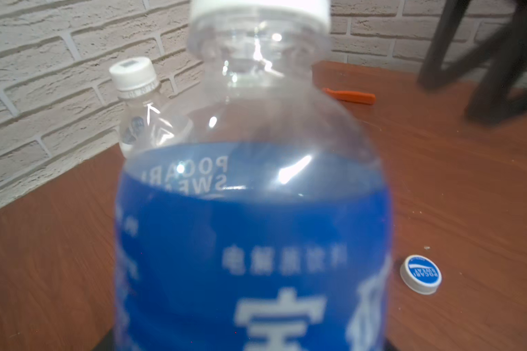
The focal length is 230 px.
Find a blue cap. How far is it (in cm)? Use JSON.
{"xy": [420, 274], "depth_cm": 22.6}
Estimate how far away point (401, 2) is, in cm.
55.0
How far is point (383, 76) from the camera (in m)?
0.567
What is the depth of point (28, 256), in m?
0.332
